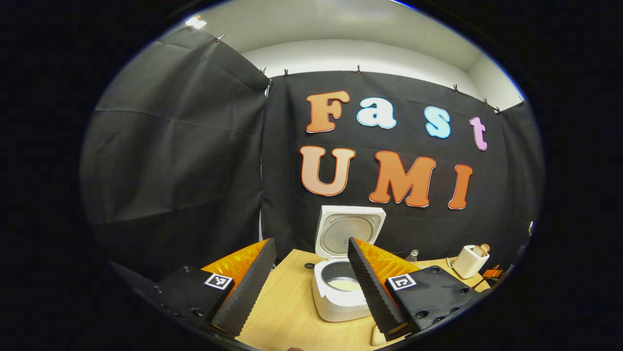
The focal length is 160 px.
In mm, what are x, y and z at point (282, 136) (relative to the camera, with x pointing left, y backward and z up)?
(185, -959, 297)

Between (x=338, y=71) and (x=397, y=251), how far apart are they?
54.36 inches

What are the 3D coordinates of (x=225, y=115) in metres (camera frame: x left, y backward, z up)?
(0.443, -0.655, 0.360)

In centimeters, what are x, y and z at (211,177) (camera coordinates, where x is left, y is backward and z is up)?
(47.4, -63.2, 0.2)

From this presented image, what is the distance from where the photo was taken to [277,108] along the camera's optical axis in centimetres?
95.6

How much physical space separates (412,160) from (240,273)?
89.3cm

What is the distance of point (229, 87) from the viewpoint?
0.620 metres

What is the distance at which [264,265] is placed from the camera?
109 mm

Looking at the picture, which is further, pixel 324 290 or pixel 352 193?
pixel 352 193

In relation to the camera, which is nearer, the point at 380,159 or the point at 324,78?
the point at 380,159

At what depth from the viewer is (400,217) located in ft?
2.435

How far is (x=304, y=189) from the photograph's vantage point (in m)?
0.942

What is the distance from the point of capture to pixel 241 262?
0.095 metres

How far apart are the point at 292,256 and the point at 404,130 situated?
1.022 meters

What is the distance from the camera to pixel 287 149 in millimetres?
961

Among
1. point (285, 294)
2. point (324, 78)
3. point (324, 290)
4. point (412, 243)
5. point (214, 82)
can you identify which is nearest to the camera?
point (324, 290)

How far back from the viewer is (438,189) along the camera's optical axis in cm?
66.6

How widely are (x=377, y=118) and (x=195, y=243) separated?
1210 millimetres

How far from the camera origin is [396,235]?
0.746 meters

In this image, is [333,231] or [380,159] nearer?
[333,231]

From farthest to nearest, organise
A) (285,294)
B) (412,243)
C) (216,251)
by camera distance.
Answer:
(412,243) → (216,251) → (285,294)

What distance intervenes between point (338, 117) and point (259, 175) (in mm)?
657

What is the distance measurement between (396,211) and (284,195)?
69.7cm
